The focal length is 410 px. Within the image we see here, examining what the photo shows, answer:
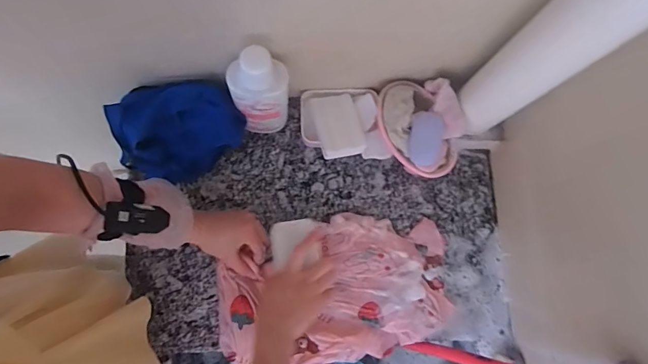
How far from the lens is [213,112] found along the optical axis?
1.799 feet

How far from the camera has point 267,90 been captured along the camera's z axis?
50.9cm

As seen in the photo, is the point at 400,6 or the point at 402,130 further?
the point at 402,130

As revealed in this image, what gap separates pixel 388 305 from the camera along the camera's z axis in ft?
2.028

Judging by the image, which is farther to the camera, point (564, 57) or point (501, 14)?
point (501, 14)

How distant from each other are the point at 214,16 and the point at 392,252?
0.419 m

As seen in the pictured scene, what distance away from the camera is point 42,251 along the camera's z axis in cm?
52.3

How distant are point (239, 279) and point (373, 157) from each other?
28.1 centimetres

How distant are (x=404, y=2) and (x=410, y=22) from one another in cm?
3.7

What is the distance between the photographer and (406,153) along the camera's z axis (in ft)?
2.003

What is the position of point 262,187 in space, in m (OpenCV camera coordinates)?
(-0.101, 0.009, 0.654)

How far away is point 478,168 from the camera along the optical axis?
27.16 inches

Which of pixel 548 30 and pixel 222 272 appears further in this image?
pixel 222 272

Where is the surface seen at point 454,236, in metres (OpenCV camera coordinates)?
(0.209, 0.088, 0.666)

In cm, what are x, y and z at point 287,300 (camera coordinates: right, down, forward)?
(-5.1, 16.5, 56.4)

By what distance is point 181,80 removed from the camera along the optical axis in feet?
1.923

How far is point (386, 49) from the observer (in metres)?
0.543

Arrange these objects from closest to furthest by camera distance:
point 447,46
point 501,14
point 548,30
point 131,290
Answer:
point 548,30, point 501,14, point 447,46, point 131,290

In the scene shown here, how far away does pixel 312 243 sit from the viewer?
0.594 metres

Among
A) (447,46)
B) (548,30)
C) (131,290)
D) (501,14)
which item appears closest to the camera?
(548,30)

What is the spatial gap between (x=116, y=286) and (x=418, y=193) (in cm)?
47.6

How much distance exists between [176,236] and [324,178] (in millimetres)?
249

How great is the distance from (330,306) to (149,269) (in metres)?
0.287
